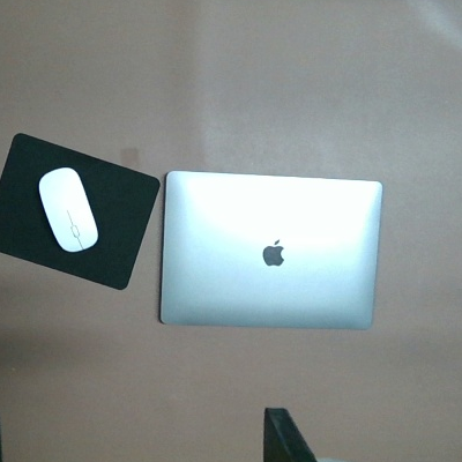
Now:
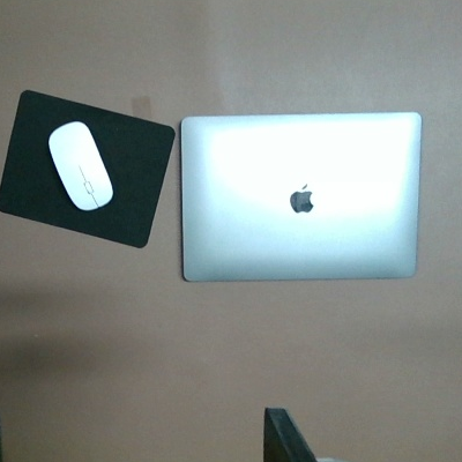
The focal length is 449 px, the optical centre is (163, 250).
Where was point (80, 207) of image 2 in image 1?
[65, 248]
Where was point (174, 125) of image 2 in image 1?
[160, 177]
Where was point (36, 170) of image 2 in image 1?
[24, 210]
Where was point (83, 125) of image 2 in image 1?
[73, 171]
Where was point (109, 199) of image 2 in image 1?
[93, 242]
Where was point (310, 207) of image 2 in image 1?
[280, 261]
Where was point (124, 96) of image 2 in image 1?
[114, 146]
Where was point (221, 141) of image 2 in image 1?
[202, 195]
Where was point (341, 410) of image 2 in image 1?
hidden
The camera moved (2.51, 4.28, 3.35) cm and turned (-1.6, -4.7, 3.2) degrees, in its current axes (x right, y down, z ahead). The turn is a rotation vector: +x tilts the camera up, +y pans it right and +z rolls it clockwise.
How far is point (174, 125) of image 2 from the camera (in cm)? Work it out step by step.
Match in image 1: (160, 177)
Lens distortion: small
Corrected for the turn = (160, 177) rotated by (1.6, 4.7, -3.2) degrees = (192, 163)
Shift in y = 163 - 125 = 38 px
Pixels from centre = 163 - 250 = -87 px
Depth = (focal length × move down - pixels from centre × move ahead) / shift = (449 × 4.28 - (-87) × 3.35) / 38 = (1921.72 - (-291.45)) / 38 = 2213.17 / 38 = 58.2 cm
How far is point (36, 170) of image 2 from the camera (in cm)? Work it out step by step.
Match in image 1: (24, 210)
Lens distortion: small
Corrected for the turn = (24, 210) rotated by (1.6, 4.7, -3.2) degrees = (61, 205)
Shift in y = 205 - 170 = 35 px
Pixels from centre = 205 - 250 = -45 px
Depth = (focal length × move down - pixels from centre × move ahead) / shift = (449 × 4.28 - (-45) × 3.35) / 35 = (1921.72 - (-150.75)) / 35 = 2072.47 / 35 = 59.2 cm
